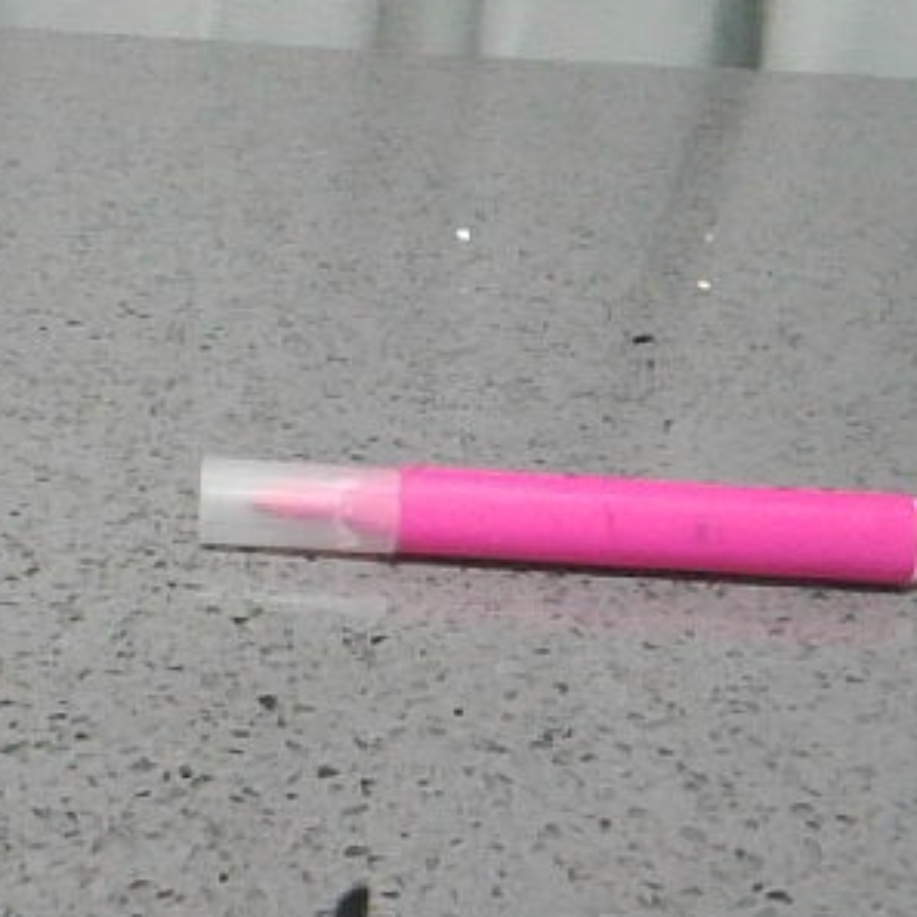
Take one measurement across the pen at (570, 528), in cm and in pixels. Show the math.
Real size ≈ 1.5 cm
Opposite edges: (569, 563), (574, 477)
Size in pixels = √((574 - 569)² + (563 - 477)²) = 86 px
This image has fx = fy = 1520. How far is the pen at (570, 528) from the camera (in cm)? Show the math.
Depth = focal length · real size / size in pixels = 1520 · 1.5 / 86 = 26.5 cm
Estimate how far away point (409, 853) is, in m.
0.21
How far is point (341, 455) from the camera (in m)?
0.30
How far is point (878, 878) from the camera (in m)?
0.21
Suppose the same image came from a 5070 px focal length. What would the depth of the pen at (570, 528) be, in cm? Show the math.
Depth = focal length · real size / size in pixels = 5070 · 1.5 / 86 = 88.4 cm
